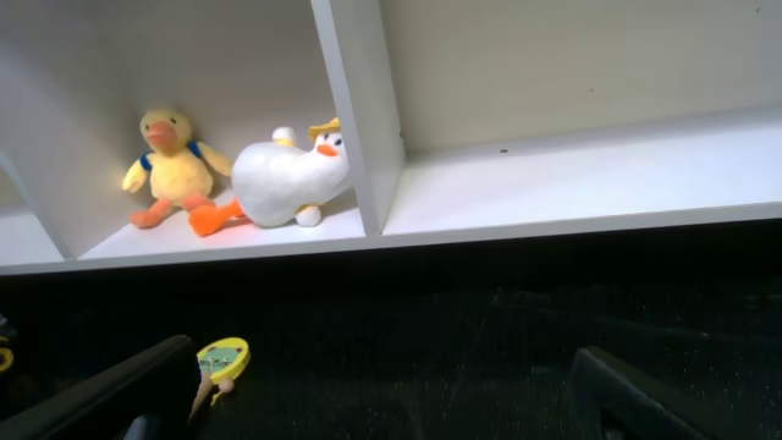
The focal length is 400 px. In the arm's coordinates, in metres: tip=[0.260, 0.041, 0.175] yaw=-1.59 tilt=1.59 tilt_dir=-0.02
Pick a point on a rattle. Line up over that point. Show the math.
Rattle: pixel (220, 363)
Going straight down, the gripper lands: below the image
Gap right in the image: about -0.178 m
Gap up in the image: about 0.165 m
Image right, in the arm's axes = (cos(yaw), sin(yaw)) = (cos(-1.59), sin(-1.59)) = (-0.019, -1.000)
Image up, in the arm's axes = (-sin(yaw), cos(yaw)) = (1.000, -0.019)
Move = gap right * image right + gap up * image up = -0.178 * (-0.019, -1.000) + 0.165 * (1.000, -0.019) = (0.168, 0.175) m
New position = tip + move = (0.260, 0.041) + (0.168, 0.175) = (0.428, 0.216) m
Distance to move = sqrt(0.168^2 + 0.175^2) = 0.243 m
Already lined up (within 0.02 m)? 0.243 >= 0.02, so no
